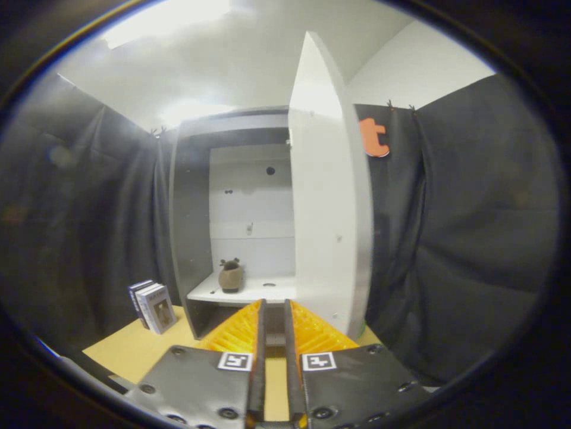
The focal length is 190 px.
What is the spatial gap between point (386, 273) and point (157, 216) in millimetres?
1375

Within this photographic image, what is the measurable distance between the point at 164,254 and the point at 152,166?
0.630 metres

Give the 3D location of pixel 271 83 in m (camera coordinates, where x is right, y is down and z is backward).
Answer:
(-0.117, -1.392, -1.404)

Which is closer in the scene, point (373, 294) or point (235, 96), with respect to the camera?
point (373, 294)

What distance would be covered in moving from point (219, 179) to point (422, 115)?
1.214 meters

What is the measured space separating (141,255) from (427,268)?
5.259 ft

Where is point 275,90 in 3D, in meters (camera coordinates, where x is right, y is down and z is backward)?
(-0.078, -1.266, -1.407)

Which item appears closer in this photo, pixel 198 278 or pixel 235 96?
pixel 198 278

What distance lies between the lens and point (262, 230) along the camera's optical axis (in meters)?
0.791

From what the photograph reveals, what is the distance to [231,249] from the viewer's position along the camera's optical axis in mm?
780

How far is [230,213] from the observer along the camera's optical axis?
788 millimetres

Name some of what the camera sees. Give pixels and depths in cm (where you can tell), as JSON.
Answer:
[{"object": "shelf", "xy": [251, 292], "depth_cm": 56.2}, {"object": "open shoe cabinet", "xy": [204, 220], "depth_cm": 72.4}, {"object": "open door", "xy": [328, 197]}]

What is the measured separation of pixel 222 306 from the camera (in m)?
0.767

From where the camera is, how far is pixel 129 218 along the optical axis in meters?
0.814

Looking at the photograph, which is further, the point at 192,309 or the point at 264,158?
the point at 264,158

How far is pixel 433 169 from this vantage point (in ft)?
2.626

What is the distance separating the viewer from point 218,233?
30.68 inches

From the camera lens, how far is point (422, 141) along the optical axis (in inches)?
33.57
